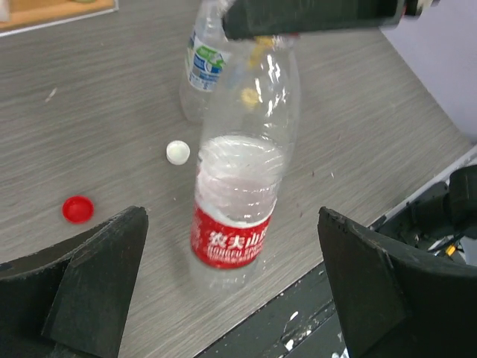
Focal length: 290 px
### How far must the end effector move forward until its tips are level with the red cap at (x=78, y=208), in metres? Round it. Just the number.
0.11

### Forward gap along the approach axis between gripper tips and the white cap at (x=177, y=151), in metres? Round it. Just the number.
0.20

### Which way, and how far, should the hand shift sideways to be centered on the bottle at (x=252, y=112), in metres? Round it. Just the number. Positive means left.
-0.01

### Should the TCP slide left or right to align with the white cap at (x=177, y=151)?
left

### Teleop check — nudging the hand 0.04 m forward, would it still be short of the bottle at (x=252, y=112)? Yes or no?
Yes.

### can u tell if the red cap at (x=78, y=208) is left or right of gripper
left

